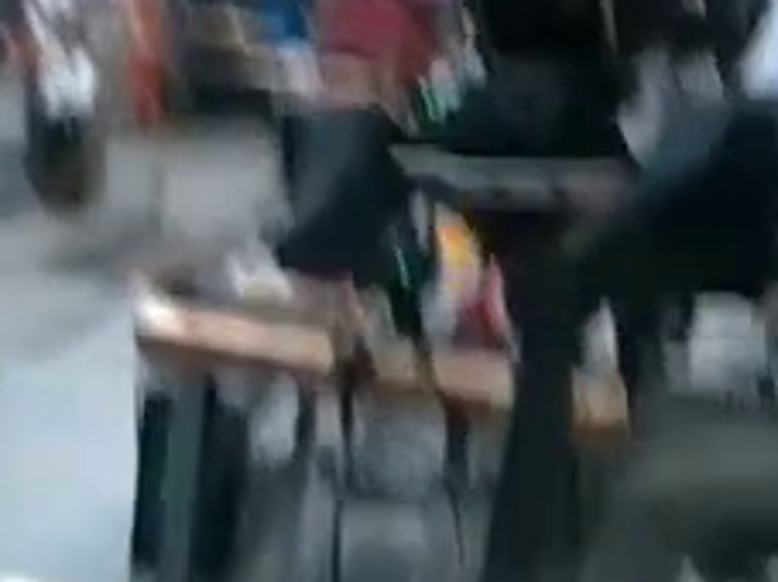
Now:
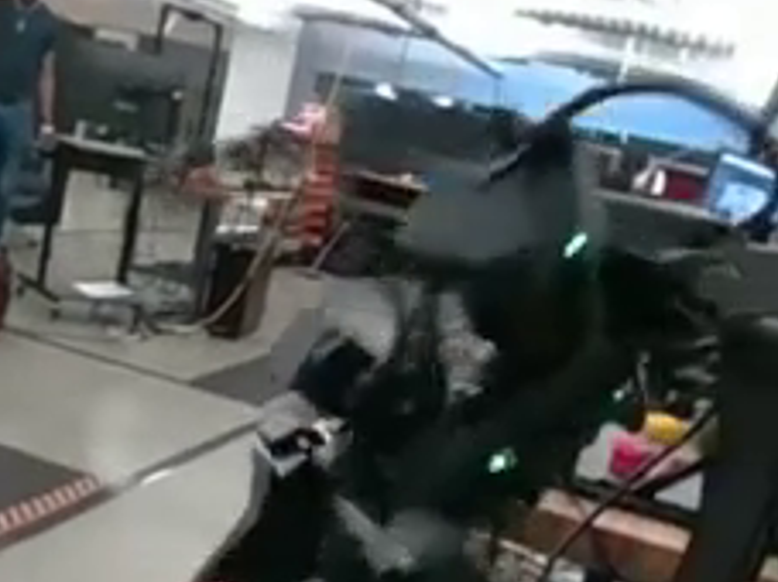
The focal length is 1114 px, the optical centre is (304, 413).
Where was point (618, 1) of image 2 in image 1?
out of view
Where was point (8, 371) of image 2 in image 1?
out of view
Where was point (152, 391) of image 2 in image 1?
out of view
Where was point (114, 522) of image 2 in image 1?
out of view
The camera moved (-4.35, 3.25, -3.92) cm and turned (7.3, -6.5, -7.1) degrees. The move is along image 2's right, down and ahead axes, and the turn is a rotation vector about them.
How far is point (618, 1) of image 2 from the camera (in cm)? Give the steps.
Same point in image 1: out of view, so can't triangulate
Estimated depth ≈ 511.2 cm
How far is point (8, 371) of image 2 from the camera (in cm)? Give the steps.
Same point in image 1: out of view, so can't triangulate
Estimated depth ≈ 475.8 cm
